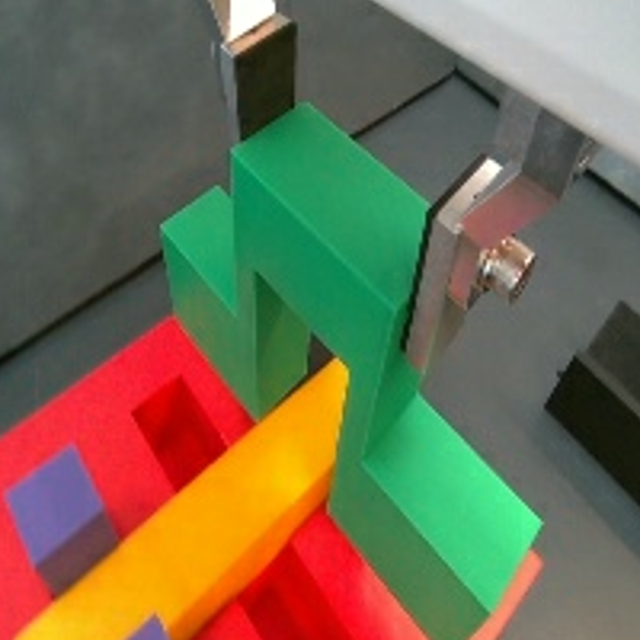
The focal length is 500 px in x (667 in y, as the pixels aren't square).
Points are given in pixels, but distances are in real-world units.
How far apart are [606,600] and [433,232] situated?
291mm

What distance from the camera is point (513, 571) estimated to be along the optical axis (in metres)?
0.153

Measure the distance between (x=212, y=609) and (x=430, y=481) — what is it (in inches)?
4.85

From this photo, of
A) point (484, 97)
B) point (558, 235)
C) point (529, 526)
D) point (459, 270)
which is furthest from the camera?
point (484, 97)

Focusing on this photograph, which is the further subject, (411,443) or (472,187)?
(411,443)

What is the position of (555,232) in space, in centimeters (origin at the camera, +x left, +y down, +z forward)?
(-22.5, -6.3, 48.6)

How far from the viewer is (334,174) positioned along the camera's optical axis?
14.9cm

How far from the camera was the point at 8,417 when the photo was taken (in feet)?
1.100

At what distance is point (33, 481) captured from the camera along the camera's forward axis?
0.662 feet

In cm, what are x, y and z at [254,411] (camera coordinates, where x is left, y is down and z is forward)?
(2.9, 3.0, 21.9)

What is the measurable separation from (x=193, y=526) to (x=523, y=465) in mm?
239

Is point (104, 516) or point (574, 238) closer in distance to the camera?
point (104, 516)

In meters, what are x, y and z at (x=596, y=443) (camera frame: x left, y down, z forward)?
(-0.196, 0.066, 0.355)

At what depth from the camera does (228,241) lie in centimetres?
21.3

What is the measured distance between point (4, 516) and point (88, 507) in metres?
0.083

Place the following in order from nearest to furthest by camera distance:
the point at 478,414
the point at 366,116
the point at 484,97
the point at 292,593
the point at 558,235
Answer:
the point at 292,593
the point at 478,414
the point at 558,235
the point at 366,116
the point at 484,97

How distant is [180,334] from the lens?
315 mm

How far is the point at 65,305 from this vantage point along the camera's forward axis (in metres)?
0.375

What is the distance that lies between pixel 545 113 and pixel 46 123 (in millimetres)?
375

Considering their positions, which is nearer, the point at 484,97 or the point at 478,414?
the point at 478,414

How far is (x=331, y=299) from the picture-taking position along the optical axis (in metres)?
0.141

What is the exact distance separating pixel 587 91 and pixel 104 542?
0.217 meters

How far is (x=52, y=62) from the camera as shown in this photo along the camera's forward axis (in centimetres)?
36.7
